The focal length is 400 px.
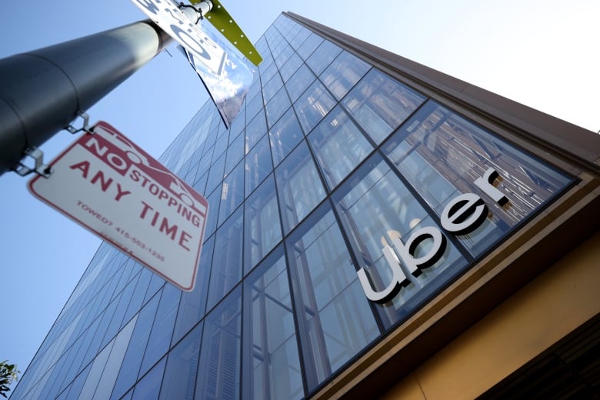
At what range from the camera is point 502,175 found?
497 cm

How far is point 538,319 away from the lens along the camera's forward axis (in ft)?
11.8

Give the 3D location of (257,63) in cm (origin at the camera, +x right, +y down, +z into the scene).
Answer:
(-96, -306, 885)

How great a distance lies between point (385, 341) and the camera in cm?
435

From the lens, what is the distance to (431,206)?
5480 millimetres

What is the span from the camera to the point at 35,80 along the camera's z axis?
260 cm

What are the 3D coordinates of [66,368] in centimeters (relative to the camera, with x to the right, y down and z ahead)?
(-952, 689, 1612)

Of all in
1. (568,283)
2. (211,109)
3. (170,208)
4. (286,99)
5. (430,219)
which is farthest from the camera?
(211,109)

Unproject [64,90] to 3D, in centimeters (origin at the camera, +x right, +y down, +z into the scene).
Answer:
(-167, -78, 280)

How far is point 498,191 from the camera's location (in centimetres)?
474

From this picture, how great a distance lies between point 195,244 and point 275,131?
944 centimetres

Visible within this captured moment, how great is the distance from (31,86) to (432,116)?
581 cm

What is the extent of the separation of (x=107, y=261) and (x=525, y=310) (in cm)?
2539

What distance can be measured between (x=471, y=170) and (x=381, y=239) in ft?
5.23

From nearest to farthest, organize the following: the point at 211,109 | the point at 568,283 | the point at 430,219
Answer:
the point at 568,283
the point at 430,219
the point at 211,109

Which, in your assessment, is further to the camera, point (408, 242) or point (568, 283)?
point (408, 242)

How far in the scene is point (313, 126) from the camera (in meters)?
10.9

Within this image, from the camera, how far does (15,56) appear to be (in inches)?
106

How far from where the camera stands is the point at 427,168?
6117 mm

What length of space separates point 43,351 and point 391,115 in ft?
82.8

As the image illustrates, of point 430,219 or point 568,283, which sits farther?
point 430,219

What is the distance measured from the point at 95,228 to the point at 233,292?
5.65 meters

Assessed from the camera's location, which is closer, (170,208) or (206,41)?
(170,208)
